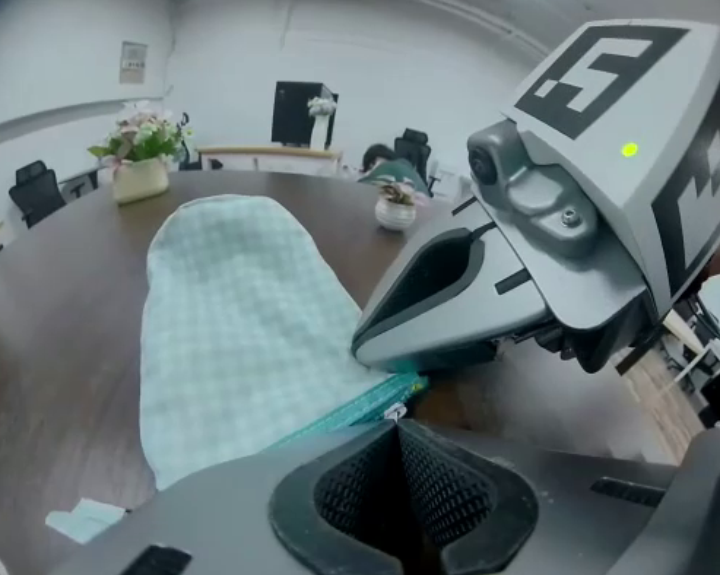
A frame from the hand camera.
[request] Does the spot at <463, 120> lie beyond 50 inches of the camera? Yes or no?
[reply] Yes.
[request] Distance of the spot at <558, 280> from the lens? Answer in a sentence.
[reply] The spot at <558, 280> sits about 2.8 inches away.
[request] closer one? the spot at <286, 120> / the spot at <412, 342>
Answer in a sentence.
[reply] The spot at <412, 342> is closer.
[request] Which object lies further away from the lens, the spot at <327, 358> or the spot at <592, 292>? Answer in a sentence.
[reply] The spot at <327, 358> is farther.
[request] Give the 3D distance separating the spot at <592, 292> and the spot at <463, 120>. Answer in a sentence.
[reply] They're about 142.5 inches apart.
